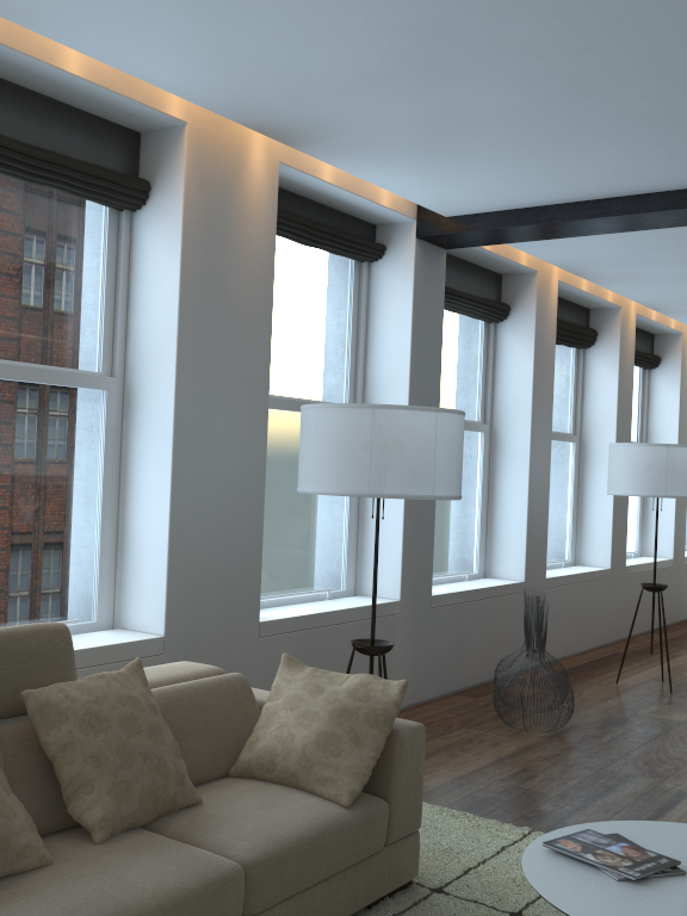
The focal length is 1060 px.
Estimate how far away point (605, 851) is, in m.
2.97
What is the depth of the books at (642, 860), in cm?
298.0
